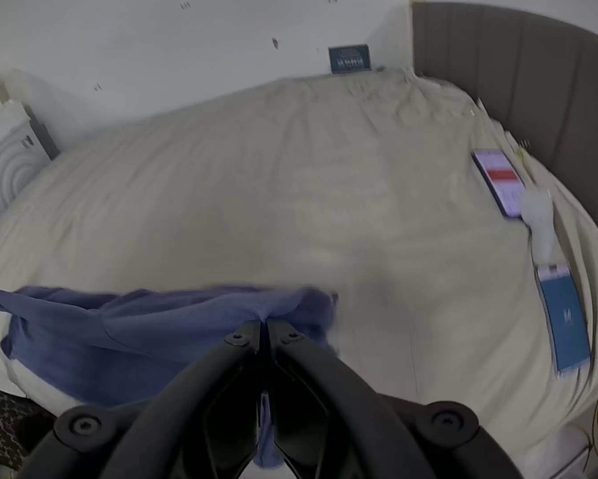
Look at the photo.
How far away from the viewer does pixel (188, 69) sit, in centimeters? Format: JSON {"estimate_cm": 89.4}
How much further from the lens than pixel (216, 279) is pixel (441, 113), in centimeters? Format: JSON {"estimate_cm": 18.3}
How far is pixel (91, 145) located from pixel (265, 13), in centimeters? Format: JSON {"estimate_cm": 103.8}
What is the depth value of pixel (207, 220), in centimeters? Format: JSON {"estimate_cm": 40.6}
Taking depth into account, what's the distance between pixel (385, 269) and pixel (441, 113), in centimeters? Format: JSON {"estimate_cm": 46.6}
